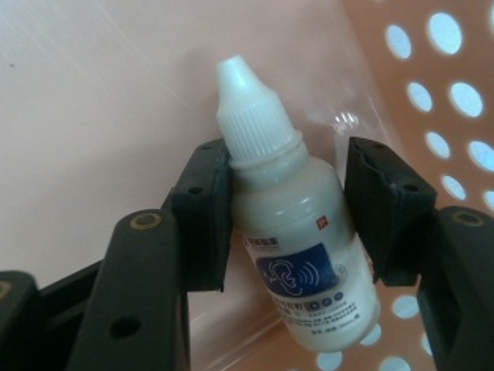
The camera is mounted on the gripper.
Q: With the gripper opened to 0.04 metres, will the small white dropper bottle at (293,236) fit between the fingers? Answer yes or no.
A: yes
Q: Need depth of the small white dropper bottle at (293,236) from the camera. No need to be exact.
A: 9 centimetres
